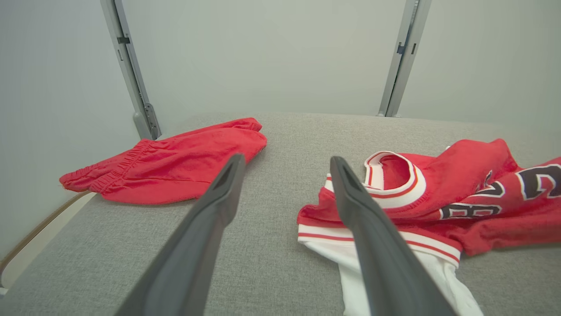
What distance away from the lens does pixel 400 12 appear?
675mm

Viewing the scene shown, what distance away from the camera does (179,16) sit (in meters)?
0.73

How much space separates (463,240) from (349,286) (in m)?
0.12

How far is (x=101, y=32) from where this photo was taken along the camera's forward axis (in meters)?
0.61

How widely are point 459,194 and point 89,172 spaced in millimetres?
471

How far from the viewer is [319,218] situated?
0.22 m

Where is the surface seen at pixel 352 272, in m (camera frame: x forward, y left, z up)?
(0.195, -0.067, -0.111)

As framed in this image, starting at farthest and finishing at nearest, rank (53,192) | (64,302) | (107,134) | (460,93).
(460,93), (107,134), (53,192), (64,302)

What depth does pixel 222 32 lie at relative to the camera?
74.8cm

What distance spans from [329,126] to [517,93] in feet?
2.92

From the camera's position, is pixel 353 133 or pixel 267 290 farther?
pixel 353 133

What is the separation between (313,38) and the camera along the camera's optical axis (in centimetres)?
73.8

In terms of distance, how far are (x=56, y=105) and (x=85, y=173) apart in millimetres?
357

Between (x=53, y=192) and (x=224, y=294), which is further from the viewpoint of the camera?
(x=53, y=192)

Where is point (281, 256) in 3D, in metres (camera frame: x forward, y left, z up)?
(0.209, -0.001, -0.103)

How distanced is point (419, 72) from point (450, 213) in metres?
0.75

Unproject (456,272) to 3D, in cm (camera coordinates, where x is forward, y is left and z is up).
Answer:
(19.5, -16.8, -11.5)

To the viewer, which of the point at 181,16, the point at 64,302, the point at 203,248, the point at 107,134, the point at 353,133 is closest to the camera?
the point at 203,248

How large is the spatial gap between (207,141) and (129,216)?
0.13m

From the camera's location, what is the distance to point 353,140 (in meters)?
0.38

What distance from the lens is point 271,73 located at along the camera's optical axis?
2.663 feet

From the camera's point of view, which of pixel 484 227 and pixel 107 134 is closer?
pixel 484 227

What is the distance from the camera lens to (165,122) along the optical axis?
95.7 centimetres
